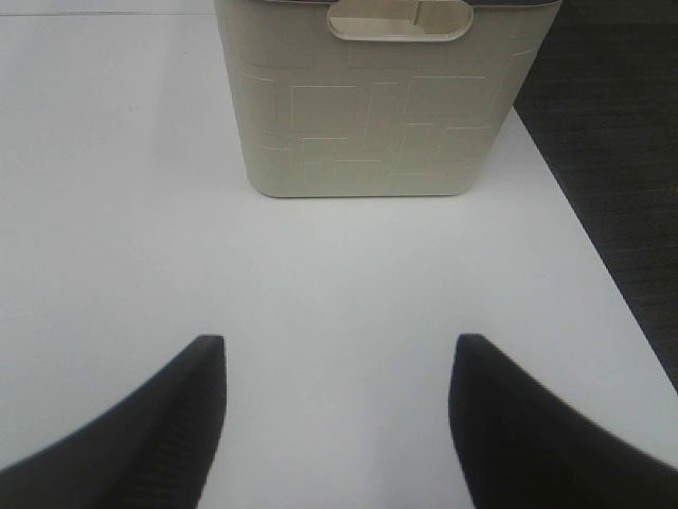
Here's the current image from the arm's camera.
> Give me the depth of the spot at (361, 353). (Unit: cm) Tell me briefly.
Estimated at 34.7 centimetres.
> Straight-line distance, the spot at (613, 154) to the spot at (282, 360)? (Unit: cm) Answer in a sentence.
They're about 167.7 centimetres apart.
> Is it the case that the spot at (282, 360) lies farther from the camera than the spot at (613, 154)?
No.
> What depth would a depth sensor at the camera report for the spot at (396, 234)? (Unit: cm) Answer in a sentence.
The depth is 41.5 centimetres.
